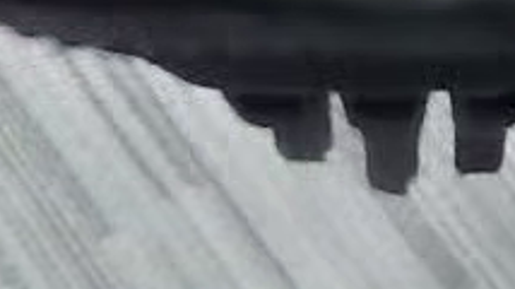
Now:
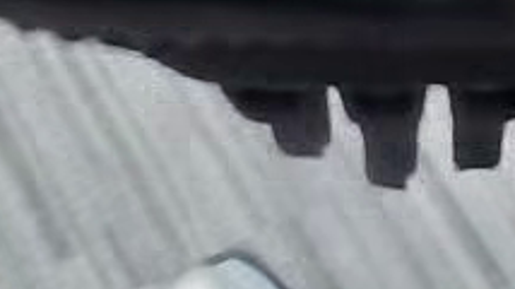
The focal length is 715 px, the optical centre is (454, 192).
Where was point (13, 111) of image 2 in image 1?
out of view
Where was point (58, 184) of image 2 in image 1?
out of view
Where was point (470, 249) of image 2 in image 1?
out of view
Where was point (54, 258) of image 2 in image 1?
out of view
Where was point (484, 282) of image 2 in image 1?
out of view
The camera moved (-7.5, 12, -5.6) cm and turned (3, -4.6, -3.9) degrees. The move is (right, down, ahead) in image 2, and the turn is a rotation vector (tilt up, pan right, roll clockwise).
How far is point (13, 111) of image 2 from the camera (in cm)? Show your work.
Match in image 1: out of view, so can't triangulate
Depth ≈ 56.7 cm
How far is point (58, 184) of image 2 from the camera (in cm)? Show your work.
Match in image 1: out of view, so can't triangulate
Depth ≈ 55.9 cm
